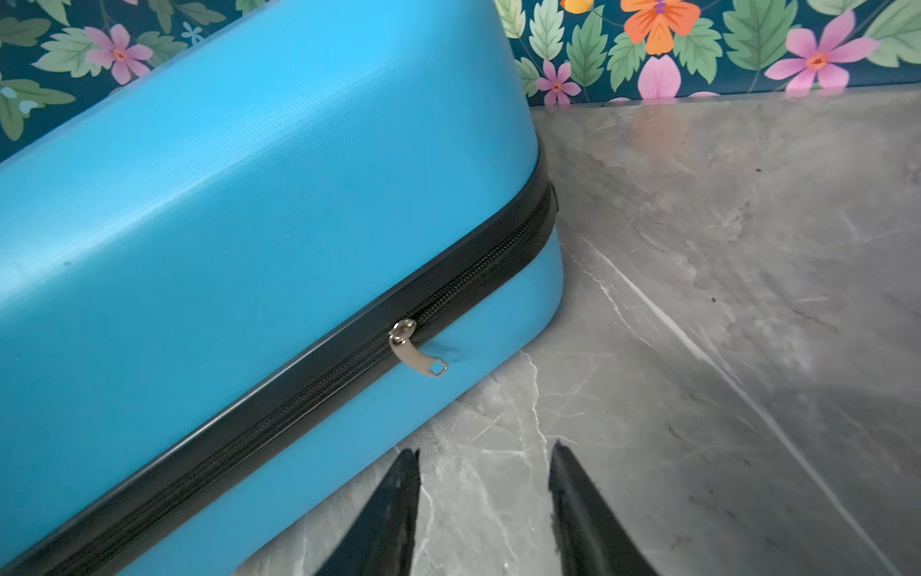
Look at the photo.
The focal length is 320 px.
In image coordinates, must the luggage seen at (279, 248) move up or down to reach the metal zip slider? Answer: down
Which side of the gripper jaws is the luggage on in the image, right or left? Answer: left
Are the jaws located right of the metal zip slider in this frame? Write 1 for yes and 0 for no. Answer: 1
